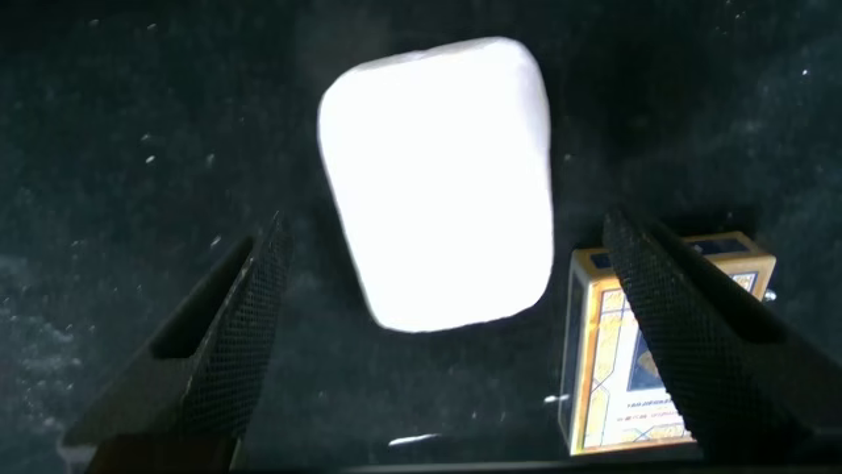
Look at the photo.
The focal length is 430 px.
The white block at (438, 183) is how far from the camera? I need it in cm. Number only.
11.3
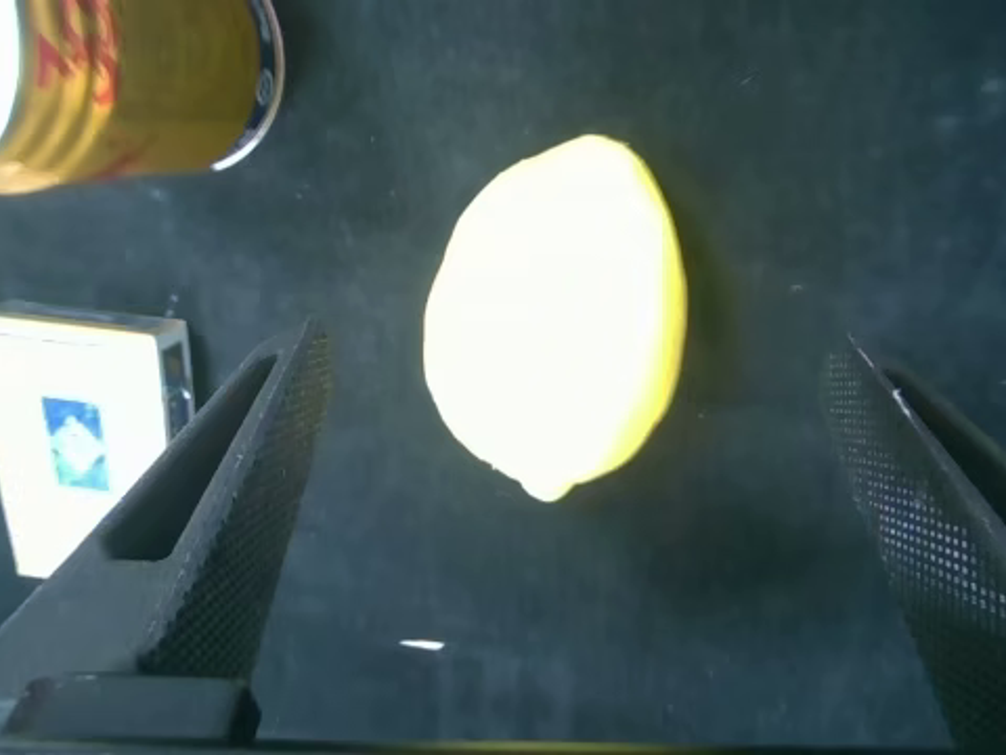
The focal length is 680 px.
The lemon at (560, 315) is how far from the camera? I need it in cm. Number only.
15.5
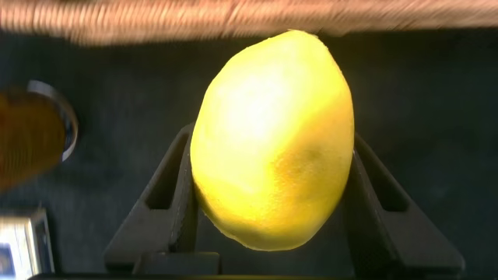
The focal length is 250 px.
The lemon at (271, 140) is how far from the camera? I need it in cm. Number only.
8.0
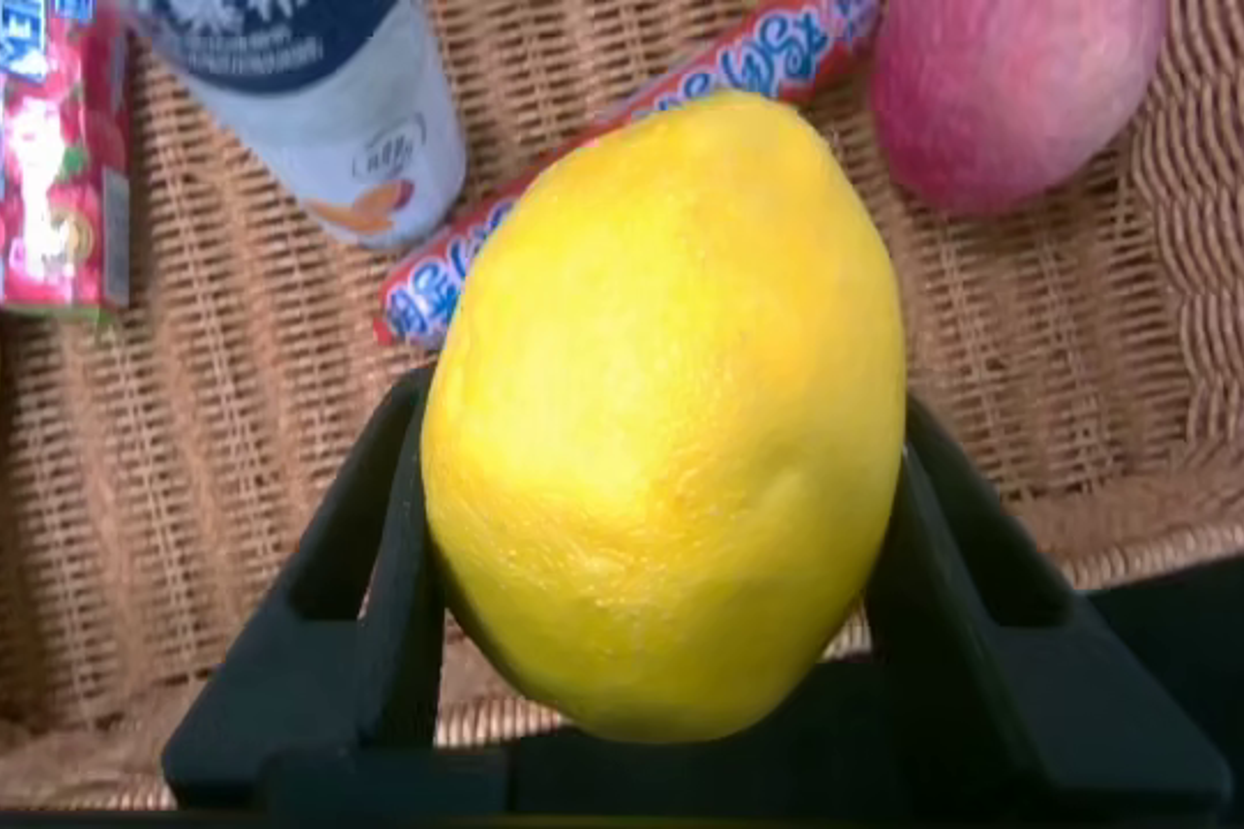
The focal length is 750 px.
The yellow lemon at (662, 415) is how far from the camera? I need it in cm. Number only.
7.8
